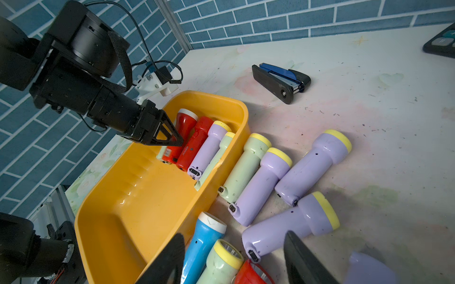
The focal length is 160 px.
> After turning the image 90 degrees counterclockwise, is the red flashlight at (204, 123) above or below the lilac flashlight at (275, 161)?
Below
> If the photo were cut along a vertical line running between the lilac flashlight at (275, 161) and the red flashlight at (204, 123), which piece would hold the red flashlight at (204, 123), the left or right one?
Left
